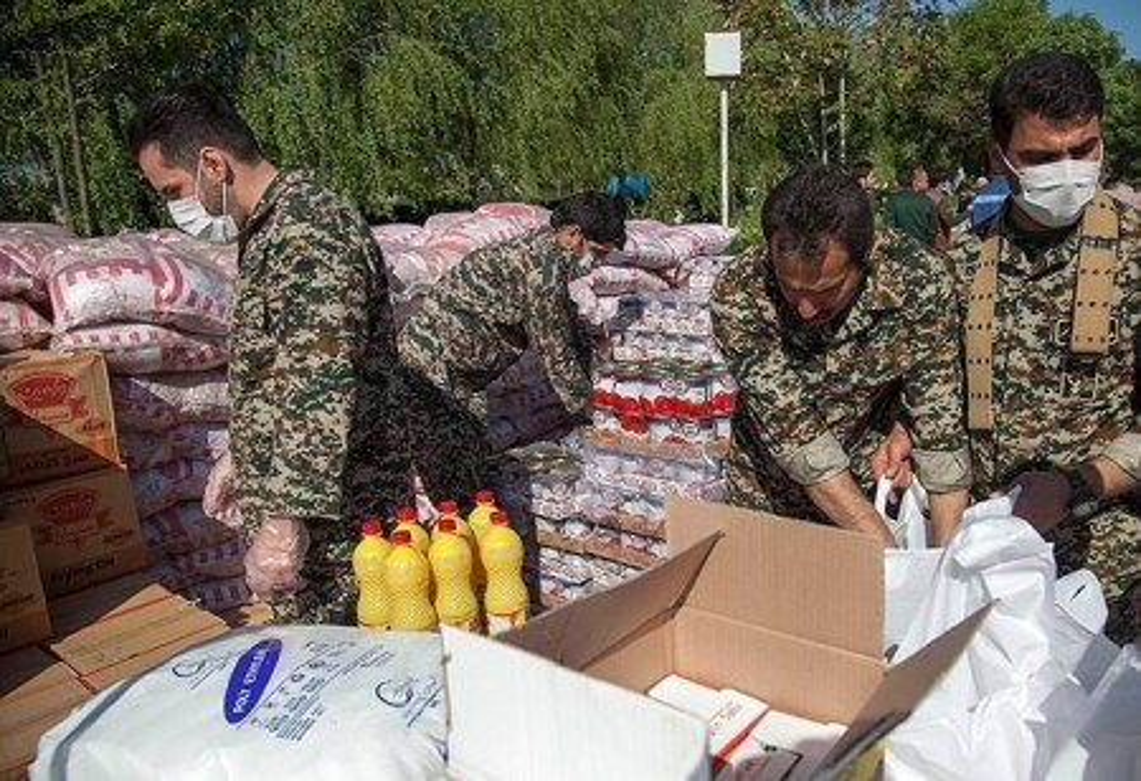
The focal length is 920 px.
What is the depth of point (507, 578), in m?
1.88
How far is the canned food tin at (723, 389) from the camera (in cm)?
361.1
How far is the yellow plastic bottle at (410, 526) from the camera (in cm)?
192.3
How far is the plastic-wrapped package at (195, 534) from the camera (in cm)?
354.3
